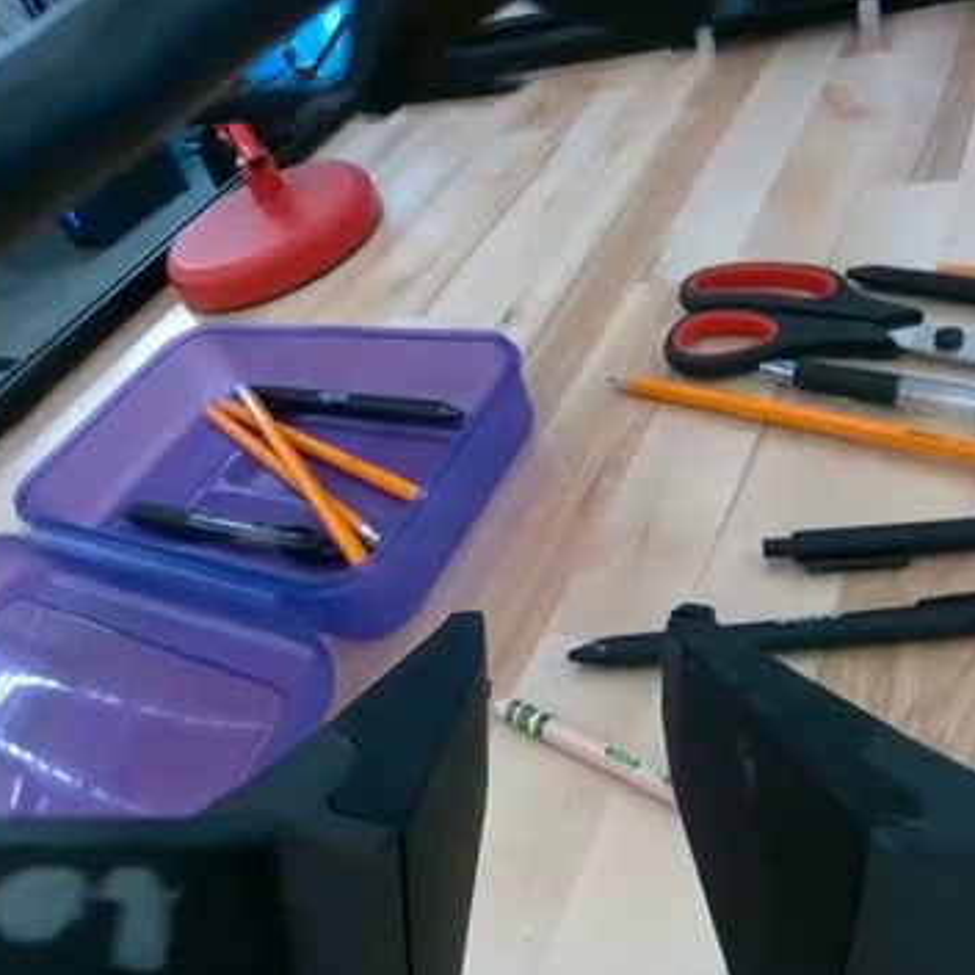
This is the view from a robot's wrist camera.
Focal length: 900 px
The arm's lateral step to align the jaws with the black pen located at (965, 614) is 4.7 inches right.
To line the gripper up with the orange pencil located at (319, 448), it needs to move 3.7 inches left.
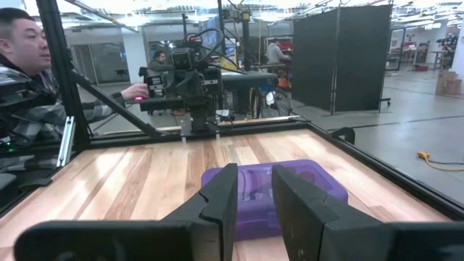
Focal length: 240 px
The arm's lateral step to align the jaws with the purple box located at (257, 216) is 0.8 inches right.
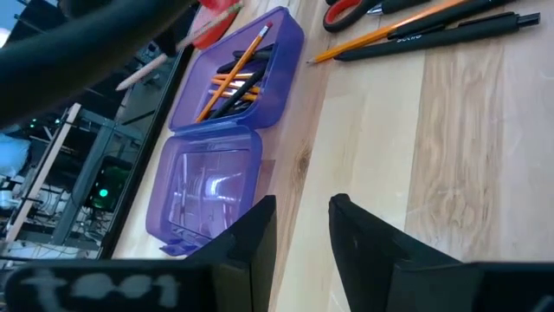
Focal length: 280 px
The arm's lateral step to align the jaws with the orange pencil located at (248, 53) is 1.9 inches left.
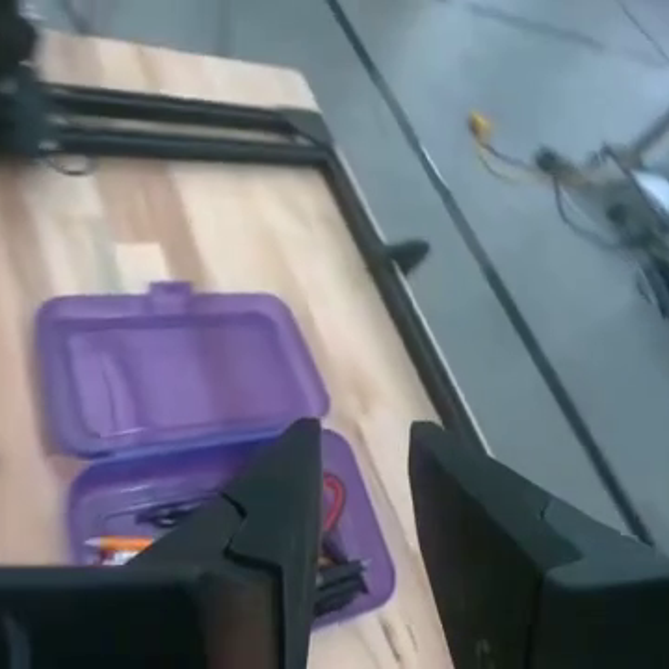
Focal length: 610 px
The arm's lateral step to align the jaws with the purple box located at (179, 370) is 4.8 inches left.
